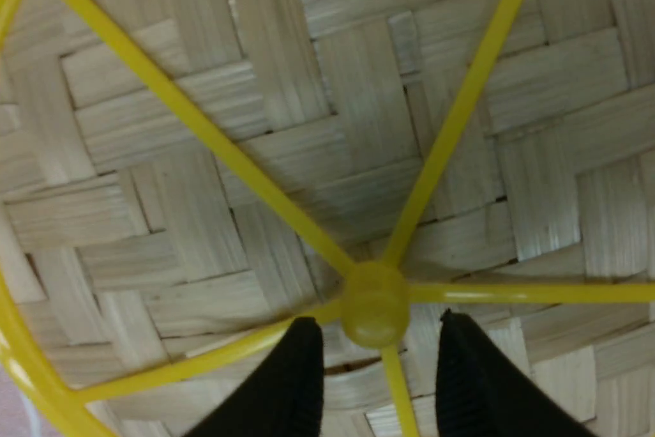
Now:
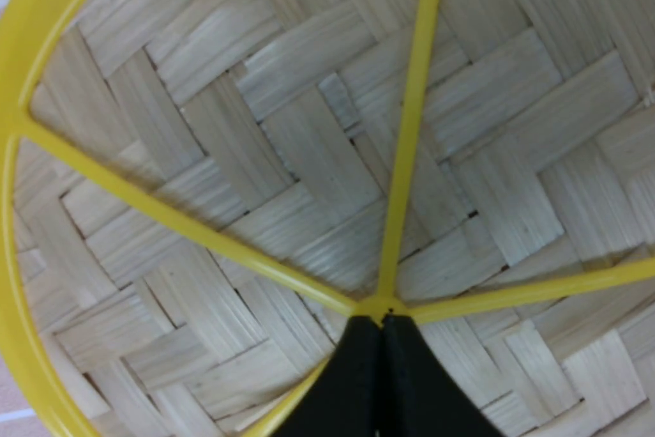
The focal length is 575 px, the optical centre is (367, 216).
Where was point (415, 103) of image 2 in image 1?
moved
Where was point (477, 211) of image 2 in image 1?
moved
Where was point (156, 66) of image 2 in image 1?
out of view
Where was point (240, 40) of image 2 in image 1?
out of view
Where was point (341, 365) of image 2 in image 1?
on the gripper
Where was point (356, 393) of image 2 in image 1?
on the gripper
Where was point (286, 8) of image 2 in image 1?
out of view
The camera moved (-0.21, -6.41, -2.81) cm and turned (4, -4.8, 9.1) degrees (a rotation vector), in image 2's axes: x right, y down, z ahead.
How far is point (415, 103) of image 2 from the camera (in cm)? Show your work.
Same point in image 1: it moved, so can't triangulate
Depth ≈ 12.9 cm
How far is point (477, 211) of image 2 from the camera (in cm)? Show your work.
Same point in image 1: it moved, so can't triangulate
Depth ≈ 13.8 cm
